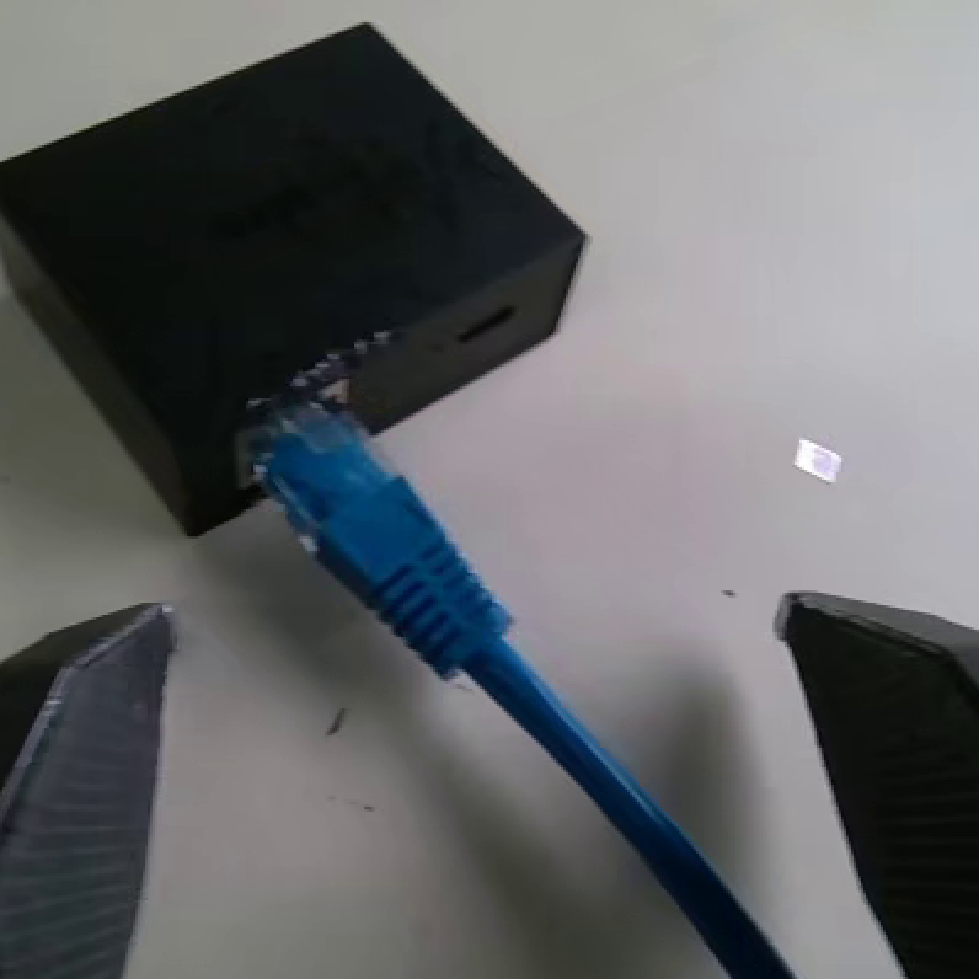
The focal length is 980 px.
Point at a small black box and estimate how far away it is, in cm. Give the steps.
Pixel: (301, 207)
Edge pixels: (199, 88), (390, 423)
Span in pixels = √((390 − 199)² + (423 − 88)²) = 386 px
True span ≈ 4.7 cm
Depth = focal length × true span / span in pixels = 980 × 4.7 / 386 = 11.9 cm
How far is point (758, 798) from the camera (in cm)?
10.4
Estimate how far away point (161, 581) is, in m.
0.11
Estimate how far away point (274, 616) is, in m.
0.11
